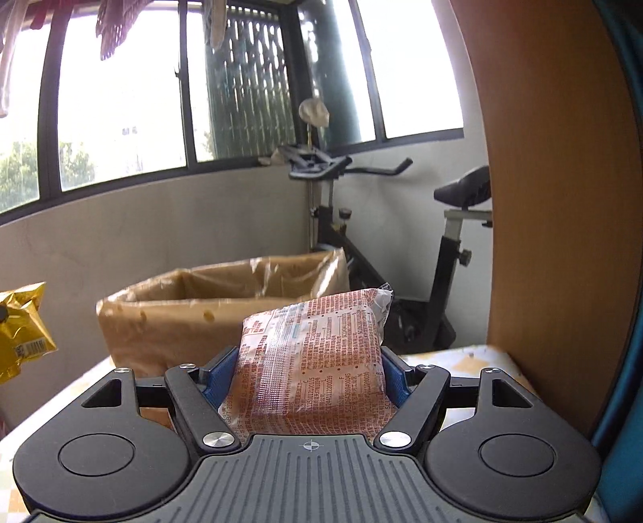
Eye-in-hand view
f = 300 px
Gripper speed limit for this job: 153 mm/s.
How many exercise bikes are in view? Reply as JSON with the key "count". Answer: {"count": 1}
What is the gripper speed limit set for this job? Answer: The gripper speed limit is 153 mm/s.
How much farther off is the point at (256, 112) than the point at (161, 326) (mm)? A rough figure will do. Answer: Looks like 1412 mm.
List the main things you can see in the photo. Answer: Exercise bike, windows, printed packet, shiny yellow packet, brown open container, wooden panel, gripper
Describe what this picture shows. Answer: A gripper faces a packet with red print on a table, with an open brown container behind it and an exercise bike by the windows.
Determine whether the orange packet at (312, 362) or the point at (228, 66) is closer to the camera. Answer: The orange packet at (312, 362), I think.
